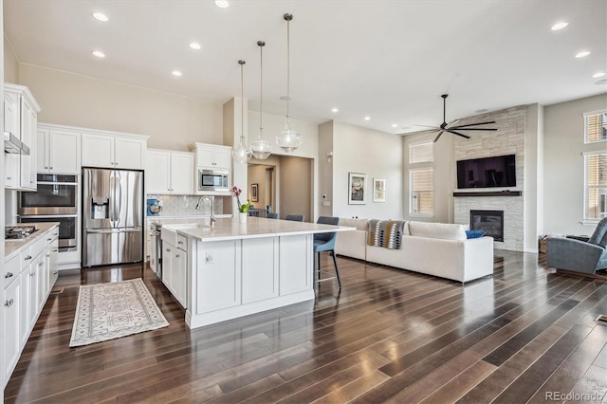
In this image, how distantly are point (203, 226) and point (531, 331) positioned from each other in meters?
3.63

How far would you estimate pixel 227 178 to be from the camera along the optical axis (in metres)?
6.70

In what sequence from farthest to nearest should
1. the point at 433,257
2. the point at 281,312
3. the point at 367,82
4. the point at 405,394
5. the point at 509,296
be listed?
the point at 367,82, the point at 433,257, the point at 509,296, the point at 281,312, the point at 405,394

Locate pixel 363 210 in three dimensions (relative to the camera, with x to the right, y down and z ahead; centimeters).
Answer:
(183, 24, 934)

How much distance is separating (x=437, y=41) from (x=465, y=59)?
34.9 inches

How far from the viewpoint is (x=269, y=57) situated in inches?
190

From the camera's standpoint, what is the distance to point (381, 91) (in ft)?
20.9

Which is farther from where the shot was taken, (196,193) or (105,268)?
(196,193)

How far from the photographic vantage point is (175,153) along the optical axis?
6.20 m

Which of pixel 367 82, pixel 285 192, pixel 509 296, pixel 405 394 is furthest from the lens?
pixel 285 192

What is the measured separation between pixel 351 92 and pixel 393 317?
4735mm

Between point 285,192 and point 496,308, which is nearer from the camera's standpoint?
point 496,308

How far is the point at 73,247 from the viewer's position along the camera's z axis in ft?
16.6

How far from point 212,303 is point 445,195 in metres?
8.08

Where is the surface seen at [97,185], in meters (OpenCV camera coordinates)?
(-3.53, -0.28, 5.26)

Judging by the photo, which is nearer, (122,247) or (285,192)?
(122,247)

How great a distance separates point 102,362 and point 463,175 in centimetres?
880

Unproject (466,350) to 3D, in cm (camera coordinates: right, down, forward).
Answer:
(133, 121, 251)

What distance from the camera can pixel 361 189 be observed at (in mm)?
9211

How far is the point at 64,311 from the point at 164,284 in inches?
42.2

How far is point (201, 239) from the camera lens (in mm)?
2643

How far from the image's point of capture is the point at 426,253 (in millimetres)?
4848

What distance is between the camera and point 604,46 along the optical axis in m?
4.46
